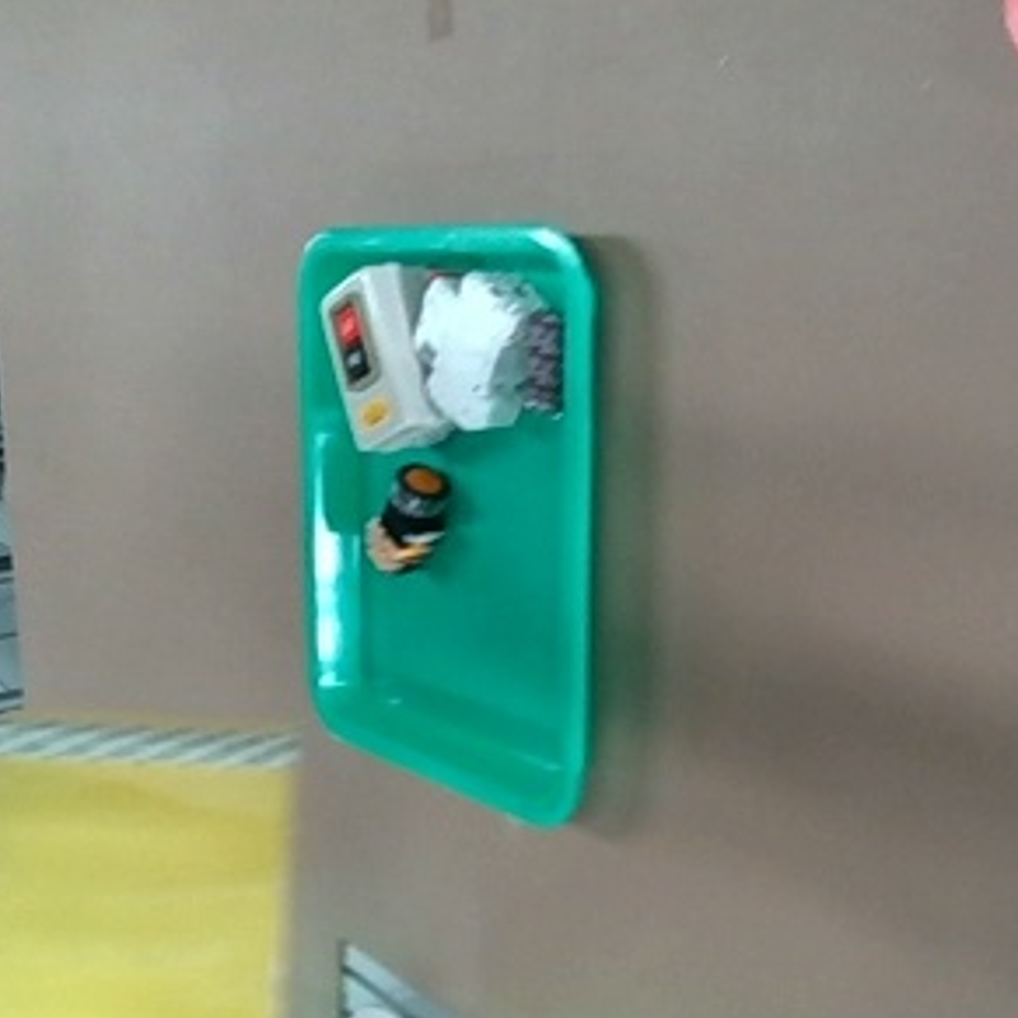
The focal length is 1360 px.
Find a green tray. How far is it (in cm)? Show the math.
Location: (446, 666)
Edge pixels: (447, 229), (447, 785)
Apparent span = 785 − 229 = 556 px
Physical span ≈ 33.5 cm
Distance = focal length × physical span ÷ apparent span = 1360 × 33.5 ÷ 556 = 81.9 cm
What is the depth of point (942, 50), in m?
0.554
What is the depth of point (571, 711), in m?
0.771
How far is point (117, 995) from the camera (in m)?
0.190
